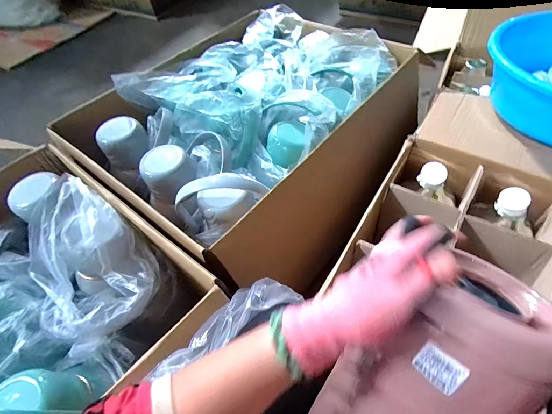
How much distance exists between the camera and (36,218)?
0.526 meters

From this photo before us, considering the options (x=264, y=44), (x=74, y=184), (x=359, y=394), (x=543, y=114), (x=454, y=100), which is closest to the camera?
(x=359, y=394)

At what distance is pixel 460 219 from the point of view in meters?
0.535

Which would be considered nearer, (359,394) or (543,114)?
(359,394)

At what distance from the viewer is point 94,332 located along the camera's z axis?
47.9cm

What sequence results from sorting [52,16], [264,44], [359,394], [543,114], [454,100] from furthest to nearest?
[52,16], [264,44], [454,100], [543,114], [359,394]

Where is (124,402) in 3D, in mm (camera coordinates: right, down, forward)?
(-122, 158, 254)

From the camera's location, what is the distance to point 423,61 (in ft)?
2.911

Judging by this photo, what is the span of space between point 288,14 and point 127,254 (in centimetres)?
76.2

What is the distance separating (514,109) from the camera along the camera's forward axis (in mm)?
638

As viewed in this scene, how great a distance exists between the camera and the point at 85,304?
56.8 cm

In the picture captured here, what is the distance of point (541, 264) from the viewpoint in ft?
1.652

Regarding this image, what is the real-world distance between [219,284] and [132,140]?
440 mm

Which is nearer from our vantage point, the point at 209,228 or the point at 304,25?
the point at 209,228

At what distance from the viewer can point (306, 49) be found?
80.5 centimetres

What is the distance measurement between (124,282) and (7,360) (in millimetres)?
171

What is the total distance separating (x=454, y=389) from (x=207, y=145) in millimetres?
653

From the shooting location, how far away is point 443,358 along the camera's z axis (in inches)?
8.51

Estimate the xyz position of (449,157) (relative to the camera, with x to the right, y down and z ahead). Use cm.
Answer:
(36.1, -10.2, 64.1)

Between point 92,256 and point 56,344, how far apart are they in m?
0.162

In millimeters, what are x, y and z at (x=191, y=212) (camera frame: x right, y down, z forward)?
(-173, 12, 658)

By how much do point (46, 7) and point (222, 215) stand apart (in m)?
1.874

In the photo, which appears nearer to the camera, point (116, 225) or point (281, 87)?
point (116, 225)
